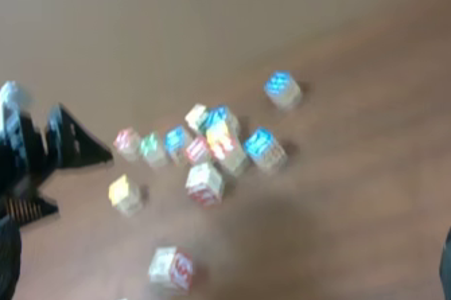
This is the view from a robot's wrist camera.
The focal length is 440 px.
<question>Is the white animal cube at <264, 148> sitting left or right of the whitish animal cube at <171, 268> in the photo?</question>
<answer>right</answer>
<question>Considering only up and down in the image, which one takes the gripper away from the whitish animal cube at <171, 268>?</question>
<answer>up</answer>
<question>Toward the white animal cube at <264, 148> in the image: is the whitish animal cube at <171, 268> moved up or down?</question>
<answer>up</answer>
